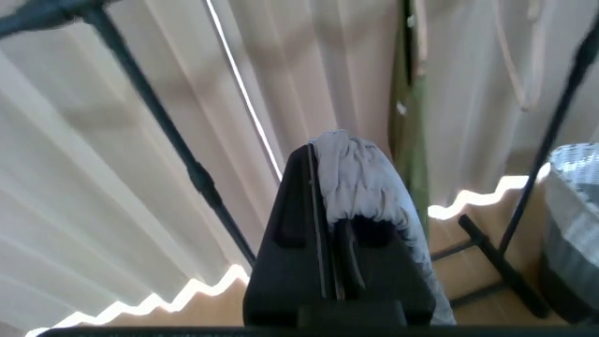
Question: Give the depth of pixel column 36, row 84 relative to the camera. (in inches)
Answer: 22.1 in

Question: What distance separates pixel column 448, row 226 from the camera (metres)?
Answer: 1.179 m

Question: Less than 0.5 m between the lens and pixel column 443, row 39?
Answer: no

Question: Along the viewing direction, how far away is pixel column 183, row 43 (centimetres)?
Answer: 55.4 cm

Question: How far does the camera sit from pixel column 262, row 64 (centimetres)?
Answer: 61.1 cm

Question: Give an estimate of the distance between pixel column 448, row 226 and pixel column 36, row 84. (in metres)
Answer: 1.295 m

